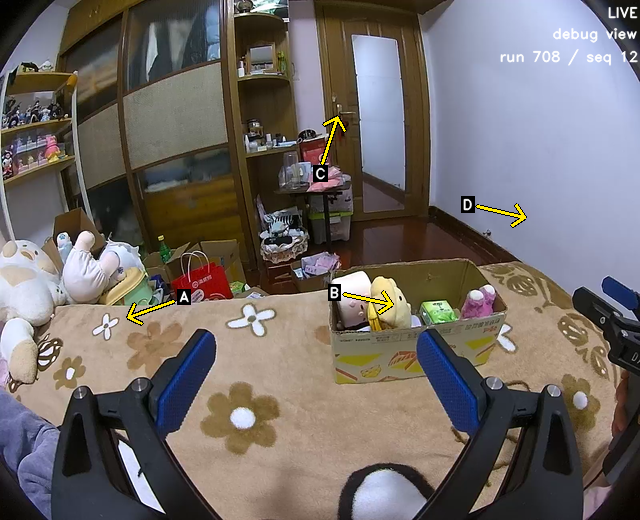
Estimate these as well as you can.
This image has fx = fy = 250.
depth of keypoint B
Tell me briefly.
27.9 centimetres from the camera.

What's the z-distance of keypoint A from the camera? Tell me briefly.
Roughly 46.6 centimetres.

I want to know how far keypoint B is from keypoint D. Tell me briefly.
Somewhere around 141.8 centimetres.

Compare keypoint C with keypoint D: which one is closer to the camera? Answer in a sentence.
Keypoint D is in front.

